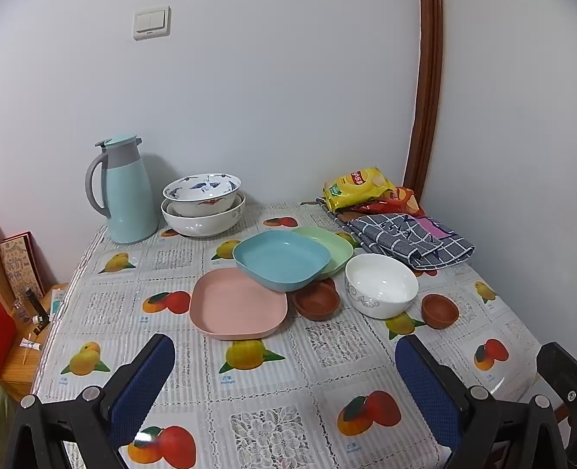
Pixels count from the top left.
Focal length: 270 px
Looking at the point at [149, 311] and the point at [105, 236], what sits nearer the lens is the point at [149, 311].
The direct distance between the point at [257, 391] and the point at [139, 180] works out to 483 mm.
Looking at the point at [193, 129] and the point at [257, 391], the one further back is the point at [193, 129].
